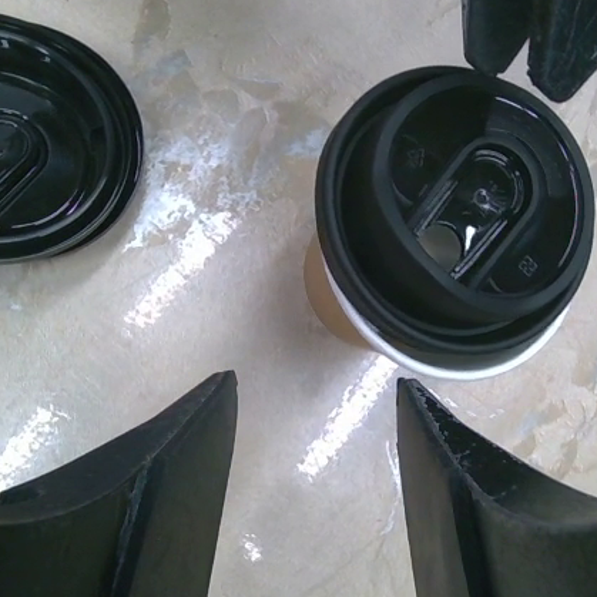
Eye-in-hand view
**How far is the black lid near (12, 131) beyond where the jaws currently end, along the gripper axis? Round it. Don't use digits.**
Four inches

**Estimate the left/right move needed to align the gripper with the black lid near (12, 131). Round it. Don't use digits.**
Left five inches

